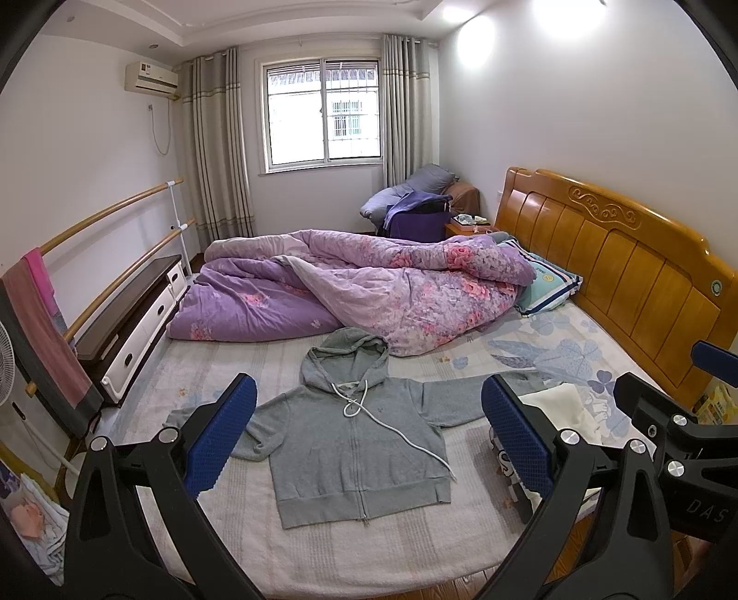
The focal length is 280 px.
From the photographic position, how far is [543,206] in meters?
1.417

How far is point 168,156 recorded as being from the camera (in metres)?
2.370

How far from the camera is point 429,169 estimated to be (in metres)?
2.848

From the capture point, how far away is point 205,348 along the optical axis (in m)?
1.006

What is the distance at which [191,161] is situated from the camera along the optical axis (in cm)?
263.1

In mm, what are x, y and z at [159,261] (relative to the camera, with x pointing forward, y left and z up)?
(2175, 2027, 355)

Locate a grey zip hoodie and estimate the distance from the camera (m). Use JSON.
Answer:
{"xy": [351, 443], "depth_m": 0.684}

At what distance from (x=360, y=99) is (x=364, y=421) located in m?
3.493

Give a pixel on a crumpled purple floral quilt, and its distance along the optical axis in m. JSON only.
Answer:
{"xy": [369, 286], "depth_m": 1.143}

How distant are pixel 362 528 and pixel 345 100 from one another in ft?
12.313

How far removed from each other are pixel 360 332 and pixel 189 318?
29.20 inches

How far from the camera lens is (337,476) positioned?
1.961 ft

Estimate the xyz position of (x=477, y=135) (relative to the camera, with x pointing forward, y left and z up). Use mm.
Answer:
(2194, -1001, 1512)

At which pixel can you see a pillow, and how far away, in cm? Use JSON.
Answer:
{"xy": [549, 282], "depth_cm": 120.0}

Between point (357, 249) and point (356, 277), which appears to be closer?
point (356, 277)

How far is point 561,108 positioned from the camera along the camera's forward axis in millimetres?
1107

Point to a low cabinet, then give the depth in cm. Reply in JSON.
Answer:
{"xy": [134, 314], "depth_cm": 152.3}

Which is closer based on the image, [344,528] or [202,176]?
[344,528]

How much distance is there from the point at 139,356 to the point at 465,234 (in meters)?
2.582

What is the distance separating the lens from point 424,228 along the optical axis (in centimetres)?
235.2

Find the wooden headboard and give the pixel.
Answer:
(623, 268)

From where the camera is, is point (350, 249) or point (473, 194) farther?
point (473, 194)
